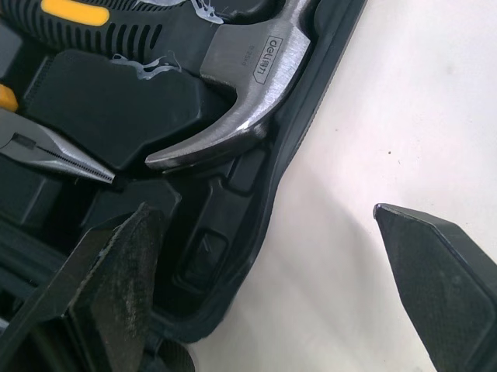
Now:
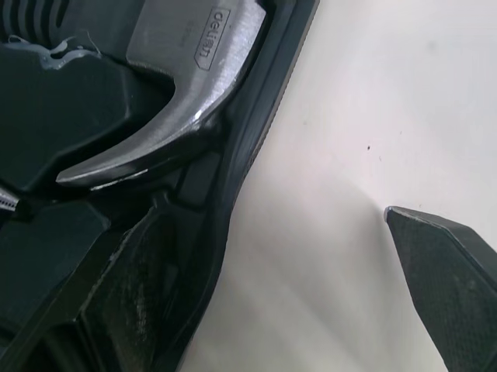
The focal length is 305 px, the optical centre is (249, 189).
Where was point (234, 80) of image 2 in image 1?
[283, 92]
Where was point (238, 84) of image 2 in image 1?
[285, 95]
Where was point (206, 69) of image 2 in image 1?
[262, 83]
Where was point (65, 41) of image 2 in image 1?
[158, 59]
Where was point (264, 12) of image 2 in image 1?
[309, 41]
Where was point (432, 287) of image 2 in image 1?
on the gripper
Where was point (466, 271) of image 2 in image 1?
on the gripper
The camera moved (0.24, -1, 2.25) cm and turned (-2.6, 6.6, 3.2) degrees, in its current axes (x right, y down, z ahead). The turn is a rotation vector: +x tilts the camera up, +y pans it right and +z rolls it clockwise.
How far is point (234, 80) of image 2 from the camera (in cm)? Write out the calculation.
Match in image 1: (283, 92)
Lens distortion: small
Without the rotation = (283, 92) rotated by (2.6, -6.6, -3.2) degrees = (242, 76)
Parallax in x = 242 - 234 = 8 px, too small to triangulate
Depth ~ 8.1 cm
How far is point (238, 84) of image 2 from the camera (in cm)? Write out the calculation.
Match in image 1: (285, 95)
Lens distortion: small
Without the rotation = (285, 95) rotated by (2.6, -6.6, -3.2) degrees = (244, 79)
Parallax in x = 244 - 238 = 6 px, too small to triangulate
Depth ~ 8.3 cm
